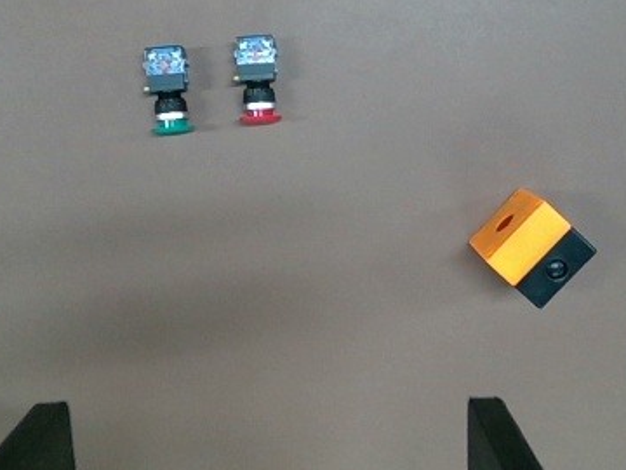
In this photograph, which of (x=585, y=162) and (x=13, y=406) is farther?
(x=13, y=406)

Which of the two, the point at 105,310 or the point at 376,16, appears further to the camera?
the point at 105,310

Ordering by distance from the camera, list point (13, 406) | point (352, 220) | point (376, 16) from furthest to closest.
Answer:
point (13, 406) > point (352, 220) > point (376, 16)

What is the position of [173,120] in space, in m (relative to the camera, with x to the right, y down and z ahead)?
(-0.127, -0.104, 0.605)

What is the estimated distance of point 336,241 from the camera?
655 millimetres

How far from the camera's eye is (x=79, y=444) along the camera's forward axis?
0.706 meters

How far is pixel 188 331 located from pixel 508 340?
0.316 meters

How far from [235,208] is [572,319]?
348mm

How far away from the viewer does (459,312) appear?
26.39 inches

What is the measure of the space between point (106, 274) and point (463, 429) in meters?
0.388

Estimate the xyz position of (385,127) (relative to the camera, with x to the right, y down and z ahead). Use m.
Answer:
(0.068, -0.101, 0.630)

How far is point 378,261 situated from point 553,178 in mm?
186

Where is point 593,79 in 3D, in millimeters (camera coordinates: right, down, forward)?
(263, -146, 616)

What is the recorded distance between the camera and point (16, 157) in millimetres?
640

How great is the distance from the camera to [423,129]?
0.629 meters

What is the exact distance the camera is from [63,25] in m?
0.611

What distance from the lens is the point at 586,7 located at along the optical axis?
0.601 meters

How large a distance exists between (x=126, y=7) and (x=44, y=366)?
363 mm

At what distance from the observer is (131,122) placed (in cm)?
63.1

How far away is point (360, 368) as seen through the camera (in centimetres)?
68.5

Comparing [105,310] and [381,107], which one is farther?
[105,310]

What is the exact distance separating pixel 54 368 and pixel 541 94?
54.5cm

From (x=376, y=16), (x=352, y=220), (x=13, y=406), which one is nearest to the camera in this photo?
(x=376, y=16)
